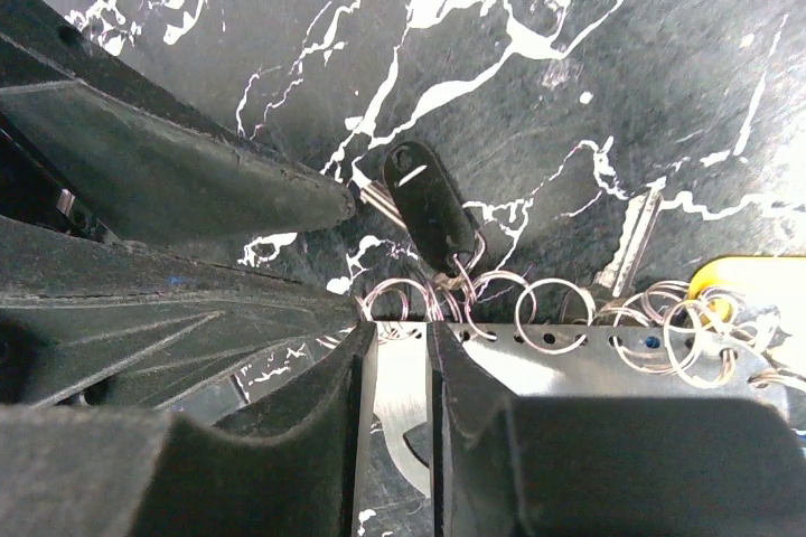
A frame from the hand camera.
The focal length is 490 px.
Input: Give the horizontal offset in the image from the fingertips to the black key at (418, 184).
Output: 0.6 centimetres to the right or so.
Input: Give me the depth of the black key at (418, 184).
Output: Depth: 16.8 centimetres.
